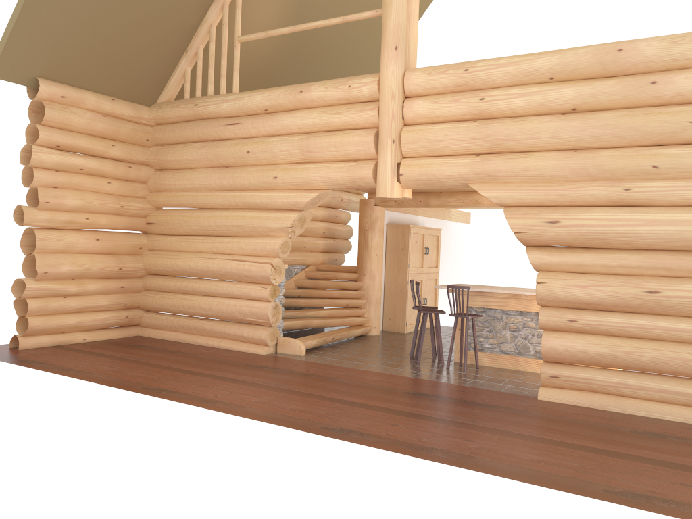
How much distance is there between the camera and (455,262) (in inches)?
684

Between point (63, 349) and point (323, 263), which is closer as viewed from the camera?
point (63, 349)

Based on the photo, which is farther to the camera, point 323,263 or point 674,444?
point 323,263

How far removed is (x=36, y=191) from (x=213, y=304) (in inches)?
136

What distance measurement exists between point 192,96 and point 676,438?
33.3 feet

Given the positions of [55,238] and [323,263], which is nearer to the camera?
[55,238]

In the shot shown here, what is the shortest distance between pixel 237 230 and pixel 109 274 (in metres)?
2.55

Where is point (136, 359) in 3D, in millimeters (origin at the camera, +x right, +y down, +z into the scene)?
(-3226, 1533, 9215)

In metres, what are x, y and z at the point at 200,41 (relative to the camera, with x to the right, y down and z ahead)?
(-2.69, -4.02, 11.06)

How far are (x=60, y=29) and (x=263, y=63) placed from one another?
14.3ft

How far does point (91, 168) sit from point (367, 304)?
5993mm

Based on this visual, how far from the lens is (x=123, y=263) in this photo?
11087 mm

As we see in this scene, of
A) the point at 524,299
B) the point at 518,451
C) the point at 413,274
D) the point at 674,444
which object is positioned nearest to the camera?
the point at 518,451

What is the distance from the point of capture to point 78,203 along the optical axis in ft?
33.7

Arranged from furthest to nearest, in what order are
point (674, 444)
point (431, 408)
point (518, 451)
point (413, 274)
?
1. point (413, 274)
2. point (431, 408)
3. point (674, 444)
4. point (518, 451)

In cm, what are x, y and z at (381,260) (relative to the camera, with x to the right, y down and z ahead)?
(77, 2, 1294)

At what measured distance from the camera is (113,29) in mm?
9907

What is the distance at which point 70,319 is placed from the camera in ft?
33.7

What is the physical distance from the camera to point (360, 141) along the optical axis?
9.08 metres

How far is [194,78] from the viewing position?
38.6ft

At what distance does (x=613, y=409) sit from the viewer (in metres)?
7.17

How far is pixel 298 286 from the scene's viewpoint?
42.1 feet

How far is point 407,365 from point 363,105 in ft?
13.6
